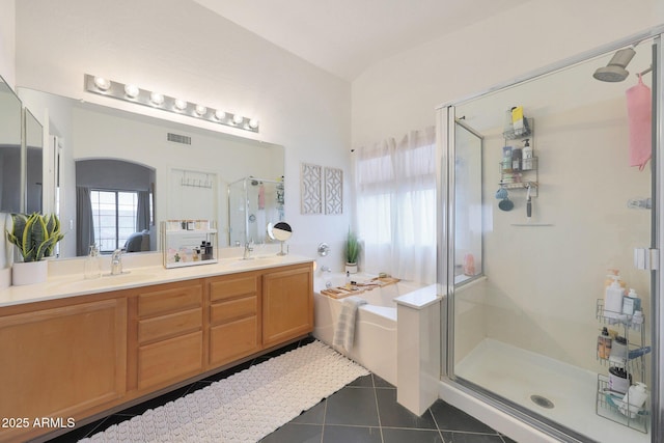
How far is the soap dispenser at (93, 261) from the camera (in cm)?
181.1
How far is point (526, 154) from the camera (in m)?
2.086
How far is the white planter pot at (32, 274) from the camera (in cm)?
149.1
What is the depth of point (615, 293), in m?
1.671
